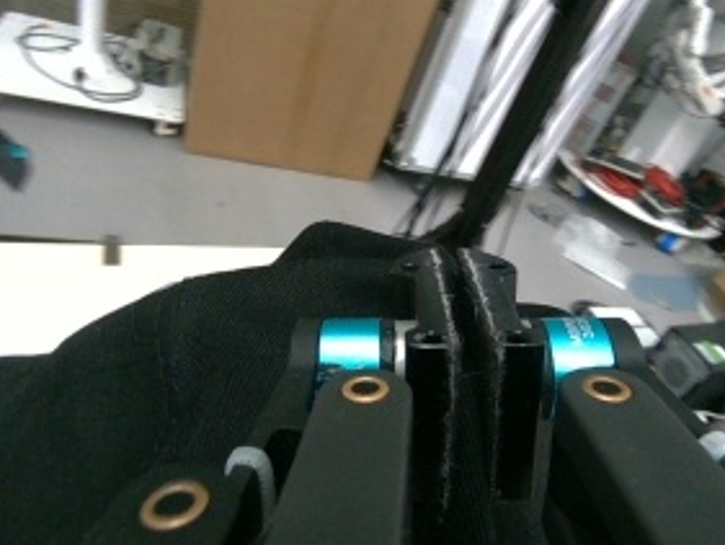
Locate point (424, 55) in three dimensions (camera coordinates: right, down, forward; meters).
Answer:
(0.236, -0.817, 2.091)

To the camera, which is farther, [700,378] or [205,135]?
[205,135]

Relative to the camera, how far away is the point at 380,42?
1959 mm

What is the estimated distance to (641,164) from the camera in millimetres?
2919

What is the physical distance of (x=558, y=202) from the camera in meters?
2.87

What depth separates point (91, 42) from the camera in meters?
2.12

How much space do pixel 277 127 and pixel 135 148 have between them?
498 millimetres

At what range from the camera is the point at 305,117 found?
2096mm

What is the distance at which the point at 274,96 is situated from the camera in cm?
202.2

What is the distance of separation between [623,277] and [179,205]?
1880 mm

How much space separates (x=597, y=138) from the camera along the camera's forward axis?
306.8 centimetres

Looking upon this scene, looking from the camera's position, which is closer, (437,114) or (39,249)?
(39,249)

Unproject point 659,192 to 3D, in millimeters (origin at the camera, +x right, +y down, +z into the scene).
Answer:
(1540, -416, 2815)

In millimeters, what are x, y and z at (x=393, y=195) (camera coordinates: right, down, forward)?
(131, -318, 2291)

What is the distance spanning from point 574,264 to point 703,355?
978mm

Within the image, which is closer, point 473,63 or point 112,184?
point 112,184

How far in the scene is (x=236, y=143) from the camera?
6.937ft

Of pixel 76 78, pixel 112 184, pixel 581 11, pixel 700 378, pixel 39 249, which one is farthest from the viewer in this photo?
pixel 76 78

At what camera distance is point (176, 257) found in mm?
728

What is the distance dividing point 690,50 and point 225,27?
2.08m

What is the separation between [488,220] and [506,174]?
167 millimetres

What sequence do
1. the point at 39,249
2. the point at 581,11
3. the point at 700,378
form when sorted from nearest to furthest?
the point at 39,249 < the point at 581,11 < the point at 700,378

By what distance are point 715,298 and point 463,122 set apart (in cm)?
188.8
